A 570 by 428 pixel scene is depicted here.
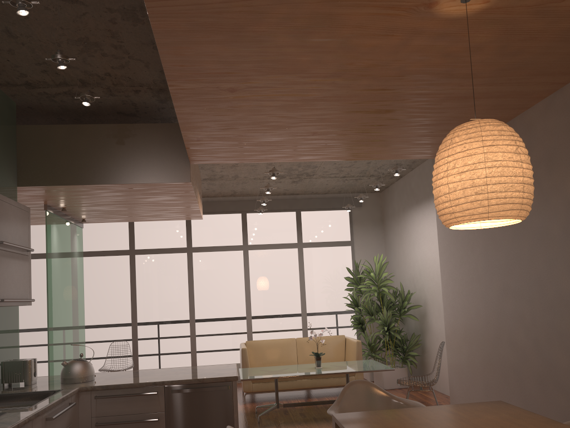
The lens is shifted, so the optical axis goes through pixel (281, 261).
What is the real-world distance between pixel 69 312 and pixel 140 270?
2976 millimetres

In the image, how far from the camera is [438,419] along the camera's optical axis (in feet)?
8.46

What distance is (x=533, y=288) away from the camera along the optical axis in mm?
3700

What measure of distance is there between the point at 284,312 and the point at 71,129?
17.6ft

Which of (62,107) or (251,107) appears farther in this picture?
(62,107)

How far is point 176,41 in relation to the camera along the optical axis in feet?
8.07

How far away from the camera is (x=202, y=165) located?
6923 mm

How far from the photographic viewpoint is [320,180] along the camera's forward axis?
8208 millimetres

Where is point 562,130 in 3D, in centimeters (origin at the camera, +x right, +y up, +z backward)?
(189, 89, -331)

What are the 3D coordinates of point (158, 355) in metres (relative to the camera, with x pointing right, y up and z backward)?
(-2.19, -1.66, -8.76)

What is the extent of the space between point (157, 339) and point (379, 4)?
7512 millimetres

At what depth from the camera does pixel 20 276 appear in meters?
3.53

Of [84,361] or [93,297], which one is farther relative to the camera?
[93,297]

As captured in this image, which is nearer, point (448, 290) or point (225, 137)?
point (225, 137)

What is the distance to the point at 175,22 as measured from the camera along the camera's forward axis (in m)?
2.29

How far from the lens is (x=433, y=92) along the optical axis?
326cm

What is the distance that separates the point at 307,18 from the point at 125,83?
2452 millimetres

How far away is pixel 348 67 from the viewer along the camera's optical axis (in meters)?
2.83

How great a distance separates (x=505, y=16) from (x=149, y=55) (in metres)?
2.55

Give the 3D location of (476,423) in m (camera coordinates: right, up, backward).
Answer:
(0.98, -0.81, -2.46)

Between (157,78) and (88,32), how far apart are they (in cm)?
80

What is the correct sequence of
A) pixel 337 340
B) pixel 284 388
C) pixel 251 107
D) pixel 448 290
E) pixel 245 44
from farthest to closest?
pixel 337 340 → pixel 284 388 → pixel 448 290 → pixel 251 107 → pixel 245 44

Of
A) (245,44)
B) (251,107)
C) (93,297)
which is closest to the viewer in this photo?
(245,44)
